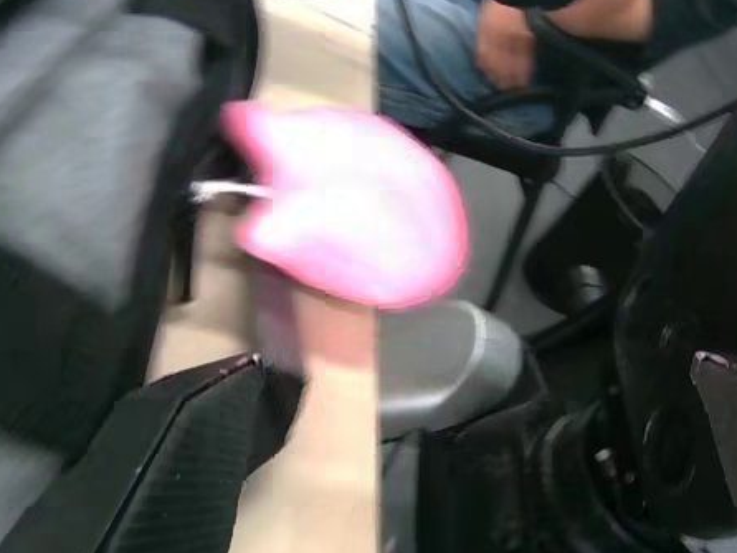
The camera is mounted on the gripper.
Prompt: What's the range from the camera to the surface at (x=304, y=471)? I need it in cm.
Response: 20 cm

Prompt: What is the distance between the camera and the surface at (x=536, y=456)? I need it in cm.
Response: 37 cm

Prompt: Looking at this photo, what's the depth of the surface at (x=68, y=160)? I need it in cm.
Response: 18 cm

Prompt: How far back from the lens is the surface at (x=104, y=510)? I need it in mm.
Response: 62 mm

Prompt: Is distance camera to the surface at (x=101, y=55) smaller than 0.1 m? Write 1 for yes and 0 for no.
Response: 0

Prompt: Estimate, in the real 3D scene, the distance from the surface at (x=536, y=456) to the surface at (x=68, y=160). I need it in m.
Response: 0.29 m

